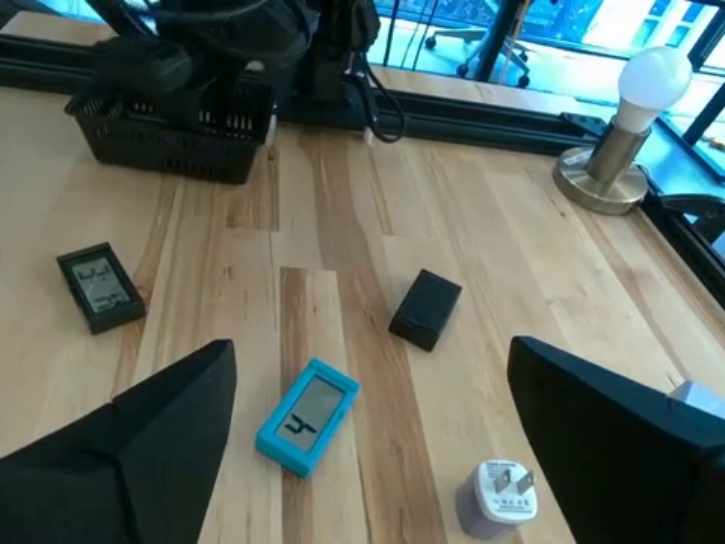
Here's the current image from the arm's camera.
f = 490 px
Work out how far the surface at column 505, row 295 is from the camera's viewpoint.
41.4 centimeters
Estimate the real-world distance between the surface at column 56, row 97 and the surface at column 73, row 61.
5.4 centimeters
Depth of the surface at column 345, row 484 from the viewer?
27.3 centimeters
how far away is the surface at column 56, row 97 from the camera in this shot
46.6 centimeters
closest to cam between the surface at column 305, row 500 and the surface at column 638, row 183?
the surface at column 305, row 500
